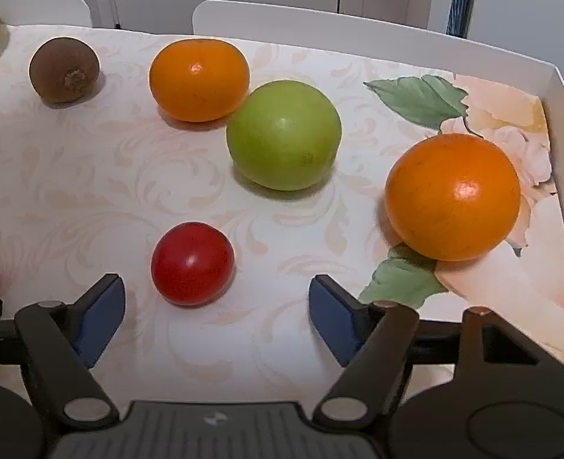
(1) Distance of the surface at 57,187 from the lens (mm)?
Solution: About 214 mm
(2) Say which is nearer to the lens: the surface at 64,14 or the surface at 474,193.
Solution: The surface at 474,193
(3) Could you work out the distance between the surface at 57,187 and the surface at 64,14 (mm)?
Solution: About 221 mm
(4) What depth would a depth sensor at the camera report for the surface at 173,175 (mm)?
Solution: About 222 mm
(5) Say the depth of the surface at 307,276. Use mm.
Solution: About 186 mm
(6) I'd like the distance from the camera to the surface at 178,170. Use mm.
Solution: About 225 mm
